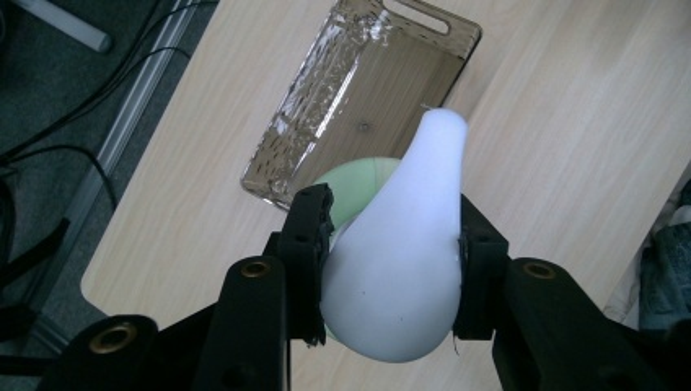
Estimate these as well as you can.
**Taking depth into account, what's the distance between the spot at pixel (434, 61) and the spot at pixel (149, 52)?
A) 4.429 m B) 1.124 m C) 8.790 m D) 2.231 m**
B

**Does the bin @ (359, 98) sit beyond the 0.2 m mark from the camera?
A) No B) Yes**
B

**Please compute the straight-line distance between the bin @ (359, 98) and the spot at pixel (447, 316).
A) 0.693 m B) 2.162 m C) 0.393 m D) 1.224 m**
C

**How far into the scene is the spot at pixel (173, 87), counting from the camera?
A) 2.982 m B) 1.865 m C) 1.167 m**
C

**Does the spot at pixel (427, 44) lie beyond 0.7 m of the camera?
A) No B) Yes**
A

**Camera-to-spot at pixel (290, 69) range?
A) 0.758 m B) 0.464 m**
B

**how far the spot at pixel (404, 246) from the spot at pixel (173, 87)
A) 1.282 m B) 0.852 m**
A

